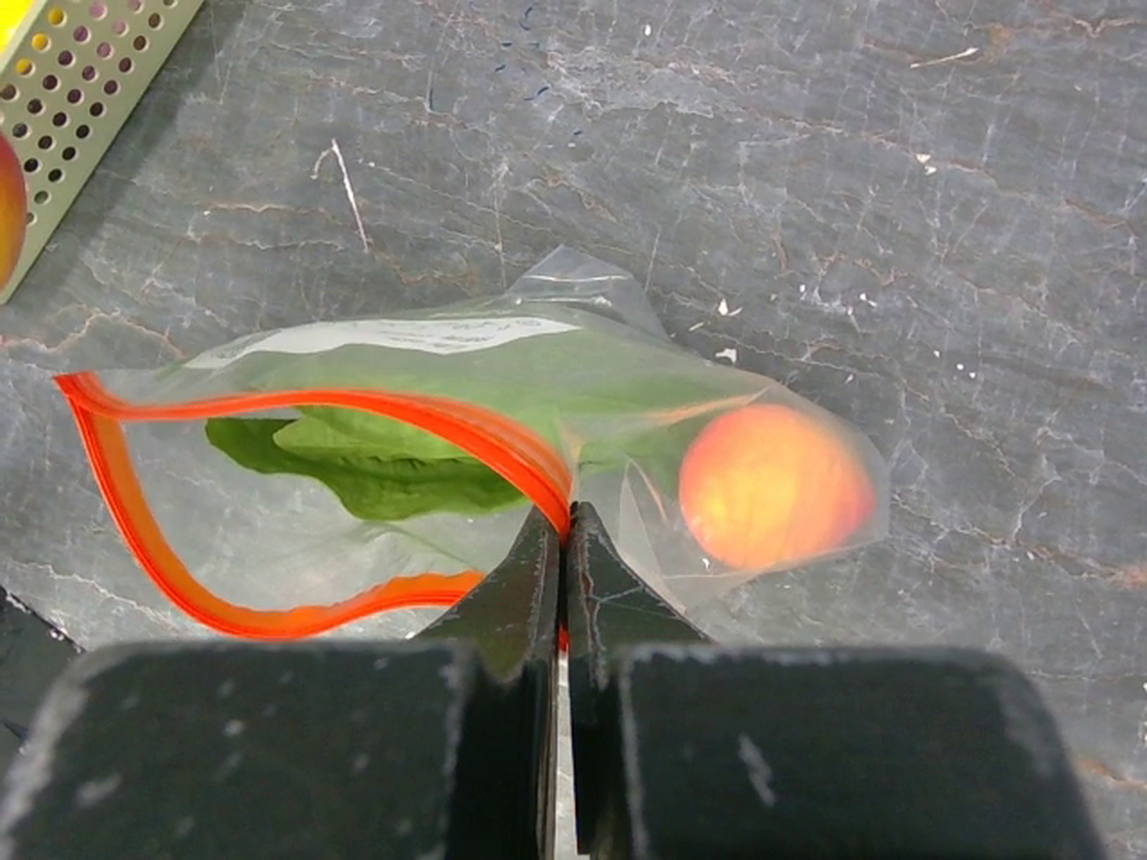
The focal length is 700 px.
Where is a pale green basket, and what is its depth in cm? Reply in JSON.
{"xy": [99, 61], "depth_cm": 37.1}
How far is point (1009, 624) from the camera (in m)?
0.353
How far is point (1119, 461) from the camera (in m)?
0.349
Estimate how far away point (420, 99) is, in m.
0.393
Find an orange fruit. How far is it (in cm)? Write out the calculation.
Location: (771, 486)
Opposite edges: (749, 405), (794, 560)
Apparent size = sqrt((794 - 749)**2 + (560 - 405)**2) = 161 px
Real size ~ 8.4 cm
Depth = focal length * real size / apparent size = 700 * 8.4 / 161 = 36.5 cm
